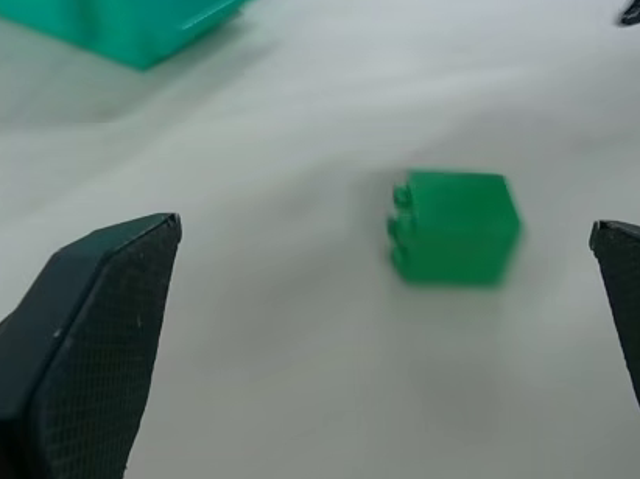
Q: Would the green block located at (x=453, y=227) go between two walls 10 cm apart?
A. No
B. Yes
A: B
